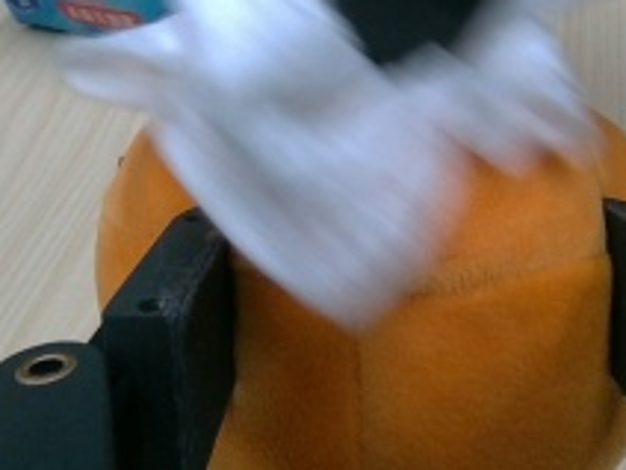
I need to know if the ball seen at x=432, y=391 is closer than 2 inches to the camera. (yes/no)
no
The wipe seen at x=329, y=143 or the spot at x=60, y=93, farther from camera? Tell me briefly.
The spot at x=60, y=93 is deeper.
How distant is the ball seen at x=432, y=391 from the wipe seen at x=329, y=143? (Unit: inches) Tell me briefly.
Best guess: 1.4 inches.
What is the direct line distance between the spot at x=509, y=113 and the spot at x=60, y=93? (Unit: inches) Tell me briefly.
About 11.7 inches.
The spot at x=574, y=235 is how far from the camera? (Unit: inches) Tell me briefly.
Roughly 3.5 inches from the viewpoint.
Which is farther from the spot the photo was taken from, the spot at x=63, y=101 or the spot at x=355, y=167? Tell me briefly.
Looks like the spot at x=63, y=101.
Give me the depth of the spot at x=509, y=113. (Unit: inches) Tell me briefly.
Roughly 3.5 inches from the viewpoint.
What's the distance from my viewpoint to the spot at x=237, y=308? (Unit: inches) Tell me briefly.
3.6 inches.
